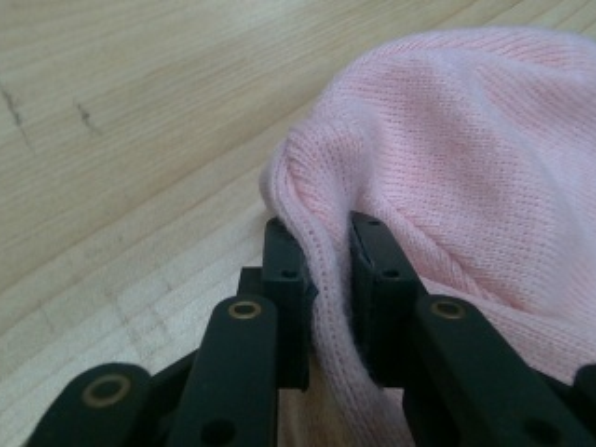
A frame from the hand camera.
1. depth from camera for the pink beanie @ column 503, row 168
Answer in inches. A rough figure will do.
~5 inches.
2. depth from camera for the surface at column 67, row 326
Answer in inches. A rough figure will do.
~5 inches.
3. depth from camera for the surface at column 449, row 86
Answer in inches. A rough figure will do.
~5 inches.
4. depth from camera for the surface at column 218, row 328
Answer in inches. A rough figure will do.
~3 inches.
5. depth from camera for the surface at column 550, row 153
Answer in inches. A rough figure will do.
~5 inches.
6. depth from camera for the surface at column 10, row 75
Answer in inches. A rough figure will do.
~6 inches.
